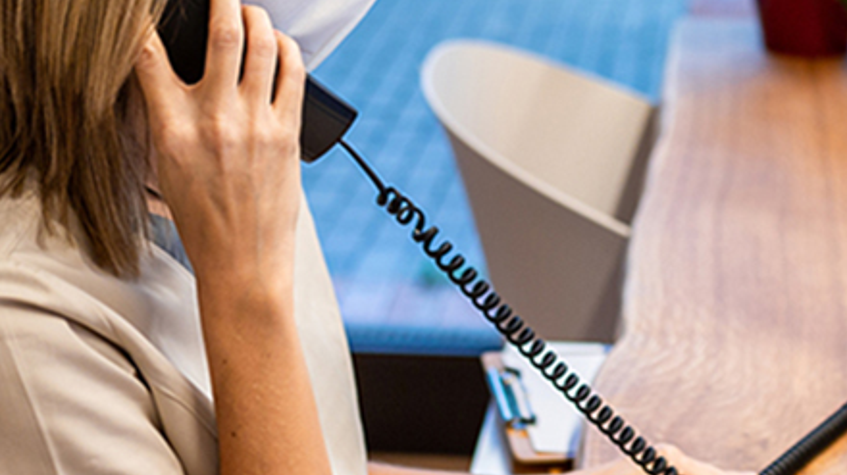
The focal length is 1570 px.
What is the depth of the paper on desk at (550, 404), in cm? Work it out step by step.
Edges: (555, 342), (555, 459)
Real size ~ 12.1 cm
Apparent size = 459 - 342 = 117 px
Depth = focal length * real size / apparent size = 1570 * 12.1 / 117 = 162.4 cm
